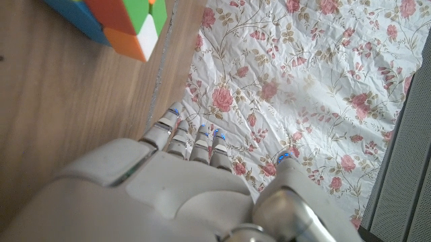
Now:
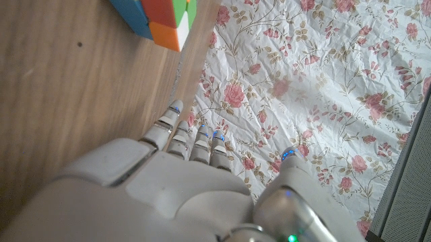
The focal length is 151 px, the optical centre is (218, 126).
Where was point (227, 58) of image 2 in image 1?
[215, 61]
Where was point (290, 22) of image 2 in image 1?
[276, 24]
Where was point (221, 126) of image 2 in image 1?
[210, 132]
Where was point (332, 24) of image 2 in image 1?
[317, 26]
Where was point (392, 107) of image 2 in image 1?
[377, 106]
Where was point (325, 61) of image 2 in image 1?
[312, 63]
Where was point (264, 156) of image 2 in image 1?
[255, 161]
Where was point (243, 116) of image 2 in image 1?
[232, 120]
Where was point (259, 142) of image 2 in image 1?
[250, 146]
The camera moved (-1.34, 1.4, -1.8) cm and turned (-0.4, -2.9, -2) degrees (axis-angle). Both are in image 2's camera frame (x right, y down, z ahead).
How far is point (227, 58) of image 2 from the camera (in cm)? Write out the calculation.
Same point in image 1: (215, 61)
Lens distortion: small, but non-square pixels can throw off triangulation
Depth ≈ 56.3 cm
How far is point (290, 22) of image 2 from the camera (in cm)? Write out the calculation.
Same point in image 1: (276, 24)
Lens distortion: small, but non-square pixels can throw off triangulation
Depth ≈ 53.6 cm
